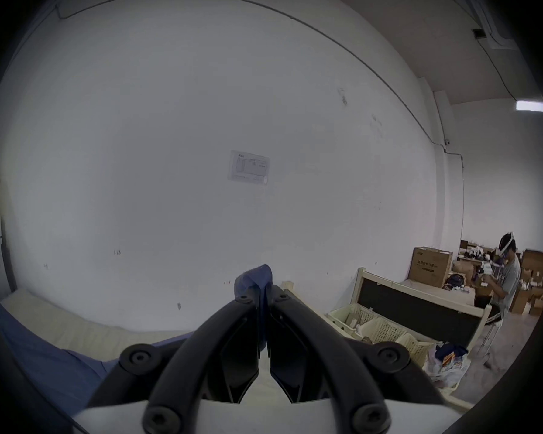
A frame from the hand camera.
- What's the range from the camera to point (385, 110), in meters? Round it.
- I'd say 1.45 meters.
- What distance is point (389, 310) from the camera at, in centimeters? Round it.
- Looks like 107 centimeters.
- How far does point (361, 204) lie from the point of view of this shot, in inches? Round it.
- Roughly 53 inches.
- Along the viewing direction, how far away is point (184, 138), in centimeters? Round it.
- Maybe 76 centimeters.
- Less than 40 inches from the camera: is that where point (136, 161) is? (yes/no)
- Yes
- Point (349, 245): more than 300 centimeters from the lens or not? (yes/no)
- No
